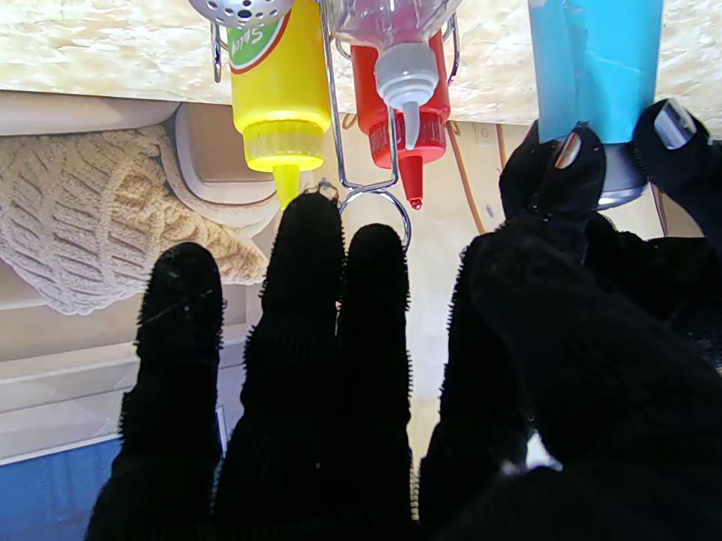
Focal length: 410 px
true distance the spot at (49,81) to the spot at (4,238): 144 mm.
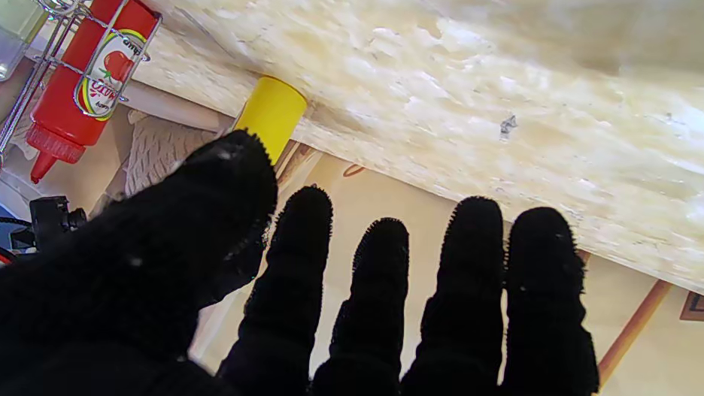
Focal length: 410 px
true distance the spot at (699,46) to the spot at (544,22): 43 mm.
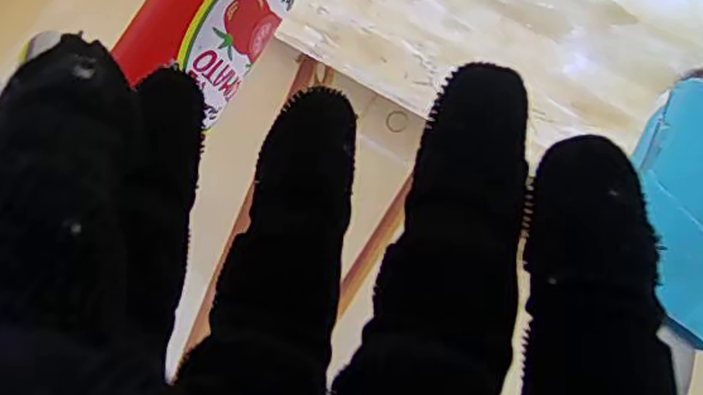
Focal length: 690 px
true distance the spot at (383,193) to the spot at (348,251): 45 mm.
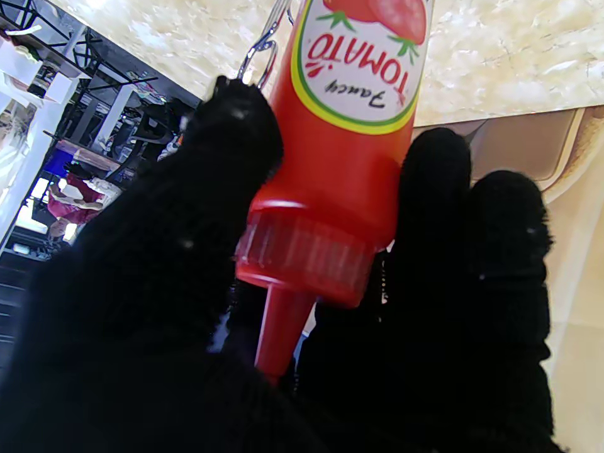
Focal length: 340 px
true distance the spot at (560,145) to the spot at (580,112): 39 mm.
